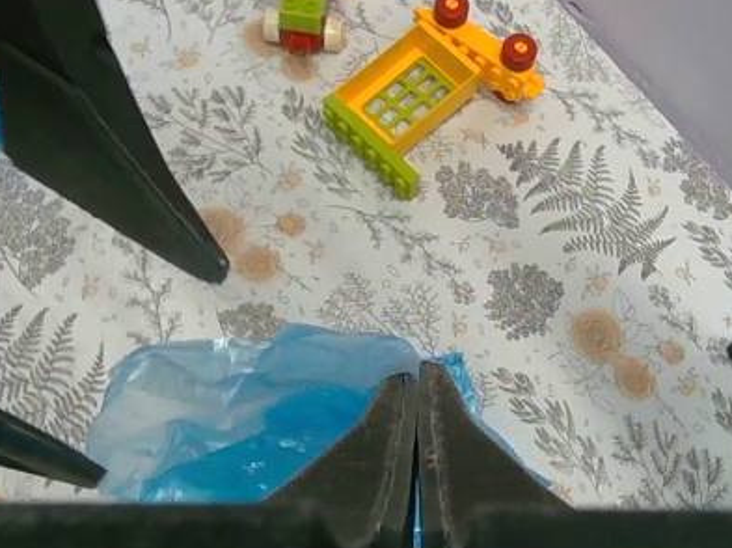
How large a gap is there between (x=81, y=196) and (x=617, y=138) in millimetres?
476

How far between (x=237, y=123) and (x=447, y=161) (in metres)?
0.17

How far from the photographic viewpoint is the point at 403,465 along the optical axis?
0.09m

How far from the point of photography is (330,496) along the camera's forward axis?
8.2cm

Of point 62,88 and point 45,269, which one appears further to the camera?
point 45,269

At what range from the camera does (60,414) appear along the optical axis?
488mm

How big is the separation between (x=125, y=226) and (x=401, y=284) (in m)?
0.32

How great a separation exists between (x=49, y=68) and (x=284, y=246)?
1.181ft

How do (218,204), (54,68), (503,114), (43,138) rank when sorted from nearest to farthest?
(54,68), (43,138), (218,204), (503,114)

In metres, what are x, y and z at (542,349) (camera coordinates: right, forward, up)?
(0.128, 0.519, -0.054)

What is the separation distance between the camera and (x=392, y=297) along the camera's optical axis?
0.53 metres

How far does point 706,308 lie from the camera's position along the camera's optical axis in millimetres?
537

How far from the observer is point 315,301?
0.53 meters

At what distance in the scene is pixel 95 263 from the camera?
1.742 feet

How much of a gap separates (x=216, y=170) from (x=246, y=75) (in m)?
0.09

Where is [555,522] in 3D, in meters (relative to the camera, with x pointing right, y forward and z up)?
(0.009, 0.033, -0.012)

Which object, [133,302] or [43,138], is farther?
[133,302]

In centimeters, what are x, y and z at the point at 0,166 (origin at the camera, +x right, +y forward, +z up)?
(-26.7, 55.8, 7.8)

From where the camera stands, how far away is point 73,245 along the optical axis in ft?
1.76

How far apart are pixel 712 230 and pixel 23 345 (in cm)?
51.5

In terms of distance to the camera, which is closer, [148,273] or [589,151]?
[148,273]

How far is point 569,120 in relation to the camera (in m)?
0.60

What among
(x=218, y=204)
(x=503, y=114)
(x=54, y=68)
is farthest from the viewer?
(x=503, y=114)
